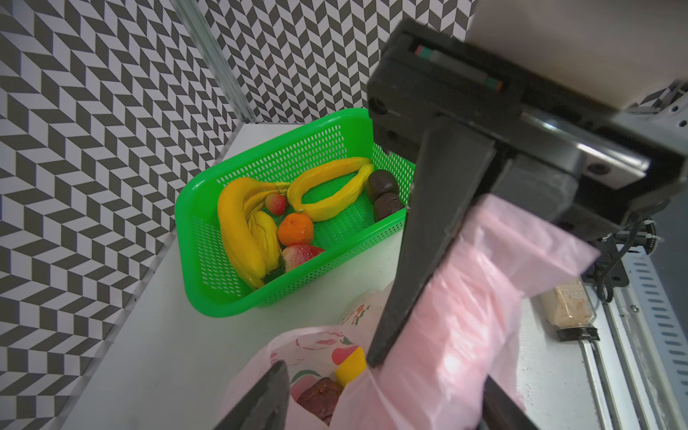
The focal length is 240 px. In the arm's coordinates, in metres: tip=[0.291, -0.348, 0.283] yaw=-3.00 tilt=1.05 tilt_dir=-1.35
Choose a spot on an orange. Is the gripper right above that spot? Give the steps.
Orange: at (295, 232)
Where the gripper would land: (369, 375)
Error right in the image: about -0.150 m
Error up in the image: about 0.214 m
Image right, in the arm's axes = (cos(yaw), sin(yaw)) = (cos(-3.00), sin(-3.00)) = (-0.990, -0.141)
Image up, in the arm's axes = (-sin(yaw), cos(yaw)) = (0.141, -0.990)
Move = error right * image right + error up * image up = -0.150 * (-0.990, -0.141) + 0.214 * (0.141, -0.990) = (0.179, -0.191) m
New position = tip + move = (0.291, -0.348) + (0.179, -0.191) = (0.470, -0.539) m
Length of the move = sqrt(0.179^2 + (-0.191)^2) = 0.262 m
Lined up (within 0.02 m)? 0.262 >= 0.02, so no
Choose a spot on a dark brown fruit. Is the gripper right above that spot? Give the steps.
Dark brown fruit: at (381, 184)
Where the gripper would land: (369, 375)
Error right in the image: about -0.002 m
Error up in the image: about 0.288 m
Image right, in the arm's axes = (cos(yaw), sin(yaw)) = (cos(-3.00), sin(-3.00)) = (-0.990, -0.141)
Image up, in the arm's axes = (-sin(yaw), cos(yaw)) = (0.141, -0.990)
Move = error right * image right + error up * image up = -0.002 * (-0.990, -0.141) + 0.288 * (0.141, -0.990) = (0.043, -0.285) m
New position = tip + move = (0.291, -0.348) + (0.043, -0.285) = (0.334, -0.633) m
Length of the move = sqrt(0.043^2 + (-0.285)^2) = 0.288 m
Lined up (within 0.02 m)? 0.288 >= 0.02, so no
